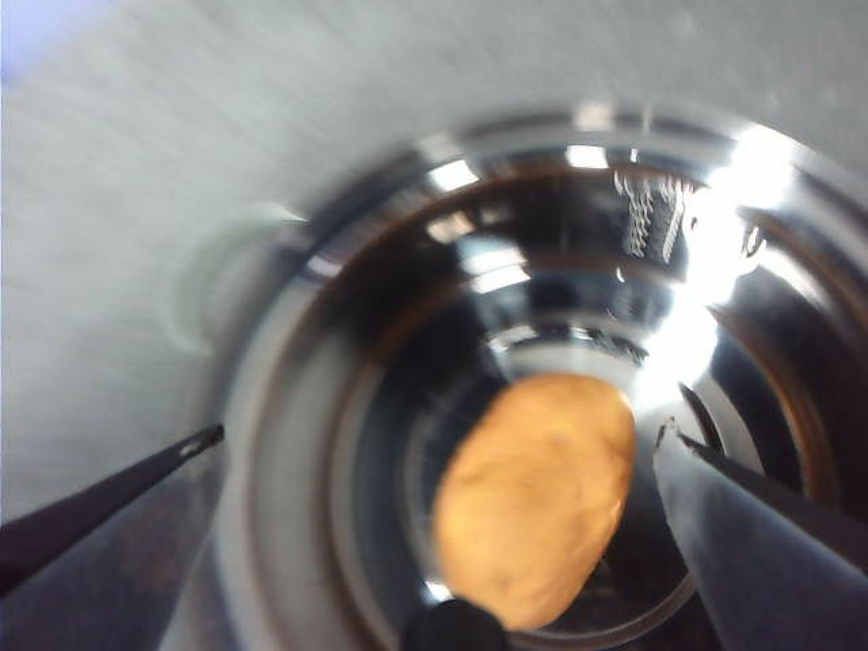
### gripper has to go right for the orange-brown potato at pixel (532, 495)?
Yep

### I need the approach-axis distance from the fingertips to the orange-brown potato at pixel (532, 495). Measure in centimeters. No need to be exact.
5 centimeters

